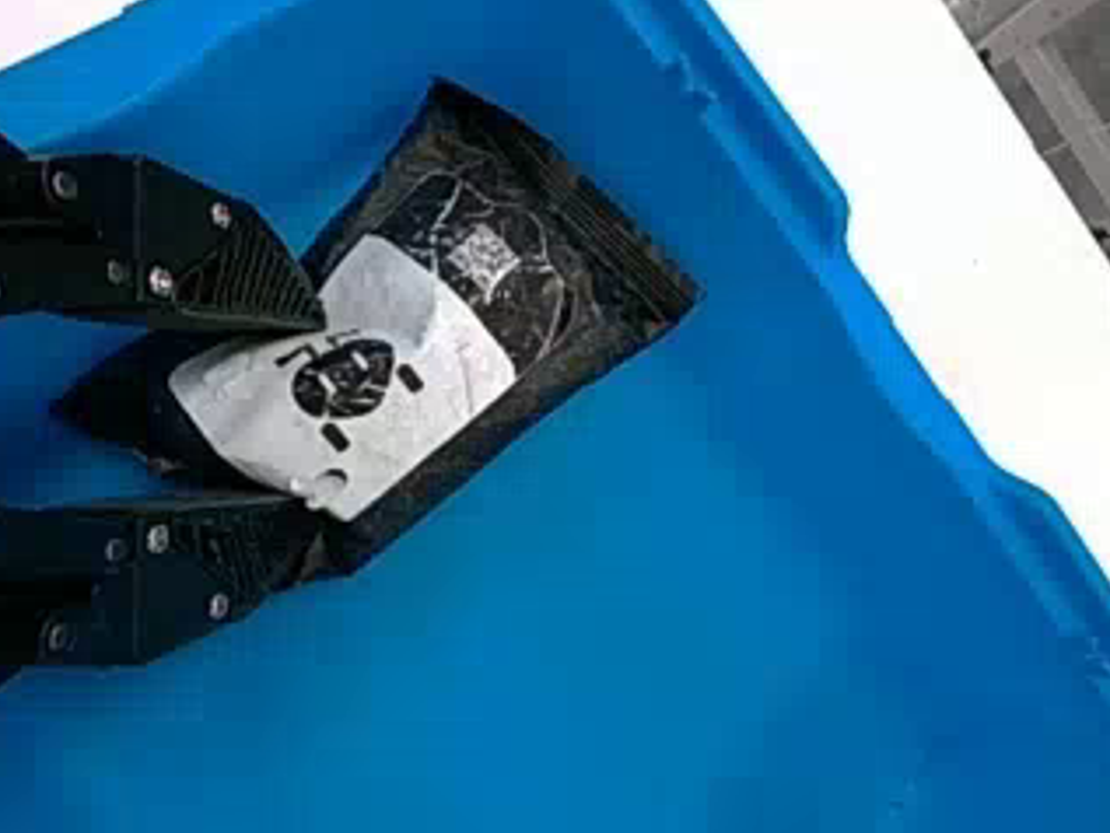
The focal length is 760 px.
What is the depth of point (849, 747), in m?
0.25
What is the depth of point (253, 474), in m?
0.17
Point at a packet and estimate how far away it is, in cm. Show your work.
Location: (446, 309)
Opposite edges: (226, 481), (585, 179)
Apparent size = √((585 - 226)² + (481 - 179)²) = 469 px
True size ≈ 11.7 cm
Depth = focal length · true size / apparent size = 760 · 11.7 / 469 = 19.0 cm
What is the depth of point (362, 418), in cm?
17.2
